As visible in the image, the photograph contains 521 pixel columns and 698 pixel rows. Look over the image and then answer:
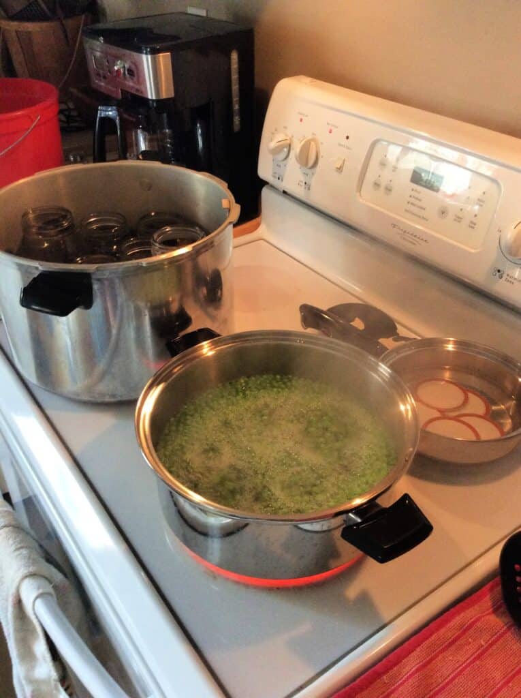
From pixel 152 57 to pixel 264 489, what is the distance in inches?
26.6

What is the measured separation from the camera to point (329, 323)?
74cm

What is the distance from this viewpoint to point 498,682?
1.37 feet

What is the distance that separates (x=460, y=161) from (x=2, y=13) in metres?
1.25

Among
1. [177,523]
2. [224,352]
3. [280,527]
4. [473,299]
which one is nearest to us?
[280,527]

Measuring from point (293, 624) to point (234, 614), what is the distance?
5 centimetres

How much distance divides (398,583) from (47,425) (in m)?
0.40

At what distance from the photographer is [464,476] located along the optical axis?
0.58 metres

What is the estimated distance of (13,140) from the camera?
0.96 m

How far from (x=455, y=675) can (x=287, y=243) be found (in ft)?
2.28

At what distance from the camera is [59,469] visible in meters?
0.59

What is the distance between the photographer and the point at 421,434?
0.56m

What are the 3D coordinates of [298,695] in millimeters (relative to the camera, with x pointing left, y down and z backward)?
(-27, 248, -414)

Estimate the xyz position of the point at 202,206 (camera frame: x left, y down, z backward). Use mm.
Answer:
(79, -194, -786)

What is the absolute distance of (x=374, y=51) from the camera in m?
0.83

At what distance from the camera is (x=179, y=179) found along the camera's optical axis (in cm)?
79

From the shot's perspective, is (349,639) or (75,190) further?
(75,190)

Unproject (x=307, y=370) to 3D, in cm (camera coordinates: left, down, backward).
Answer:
(-5, 2, -62)

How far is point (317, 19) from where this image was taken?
892mm

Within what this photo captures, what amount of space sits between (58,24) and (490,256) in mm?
1176

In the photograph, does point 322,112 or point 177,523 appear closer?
point 177,523

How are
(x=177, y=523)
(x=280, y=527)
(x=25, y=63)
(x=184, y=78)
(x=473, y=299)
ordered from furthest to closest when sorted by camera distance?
(x=25, y=63) → (x=184, y=78) → (x=473, y=299) → (x=177, y=523) → (x=280, y=527)

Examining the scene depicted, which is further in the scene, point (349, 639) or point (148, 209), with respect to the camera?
point (148, 209)
